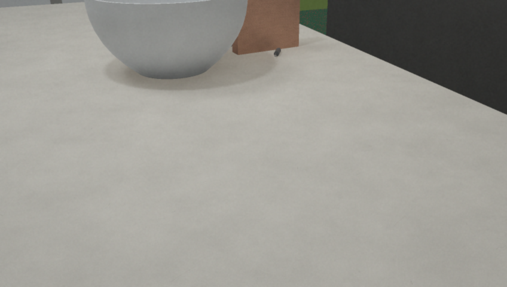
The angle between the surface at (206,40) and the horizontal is 65 deg.
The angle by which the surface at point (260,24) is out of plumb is 0 deg.
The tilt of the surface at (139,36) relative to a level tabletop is 73 deg.
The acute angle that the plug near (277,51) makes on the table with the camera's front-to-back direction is 11 deg.
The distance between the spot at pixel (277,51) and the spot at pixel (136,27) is 286 mm.
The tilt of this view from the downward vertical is 65 deg.
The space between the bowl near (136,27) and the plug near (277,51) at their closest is 84 mm.
